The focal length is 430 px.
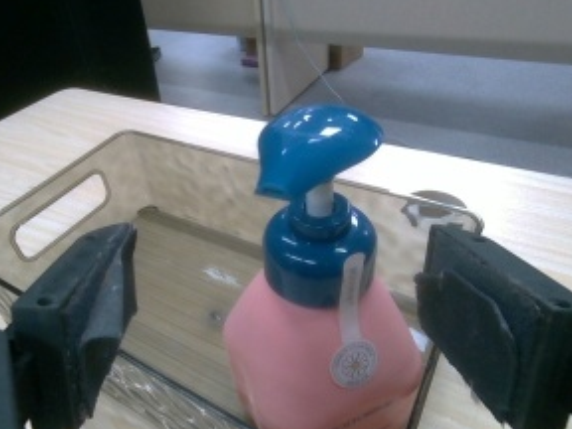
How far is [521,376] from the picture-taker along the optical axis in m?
0.074

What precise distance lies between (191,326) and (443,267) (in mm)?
214

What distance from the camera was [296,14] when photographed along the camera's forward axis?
1611mm

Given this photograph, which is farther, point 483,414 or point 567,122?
point 567,122

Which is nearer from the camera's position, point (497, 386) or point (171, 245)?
point (497, 386)

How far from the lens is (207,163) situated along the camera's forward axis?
1.025ft

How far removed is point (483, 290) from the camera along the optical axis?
3.30 inches

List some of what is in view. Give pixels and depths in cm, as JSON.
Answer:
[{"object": "bottle", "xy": [324, 348], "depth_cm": 14.5}, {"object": "handle cut-out", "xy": [62, 215], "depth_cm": 37.6}]

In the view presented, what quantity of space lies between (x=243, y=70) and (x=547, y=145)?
146.0cm

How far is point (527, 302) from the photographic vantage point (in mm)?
73

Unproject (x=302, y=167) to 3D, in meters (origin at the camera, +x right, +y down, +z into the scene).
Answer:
(0.004, -0.011, 0.102)

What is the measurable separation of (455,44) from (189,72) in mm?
1438

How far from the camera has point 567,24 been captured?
1.329 meters

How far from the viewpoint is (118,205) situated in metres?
0.342

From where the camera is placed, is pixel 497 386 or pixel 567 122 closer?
pixel 497 386

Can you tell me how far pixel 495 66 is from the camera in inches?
87.06

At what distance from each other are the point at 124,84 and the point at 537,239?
1290 mm

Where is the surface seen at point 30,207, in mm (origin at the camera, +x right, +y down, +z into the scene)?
(-170, -5, 270)
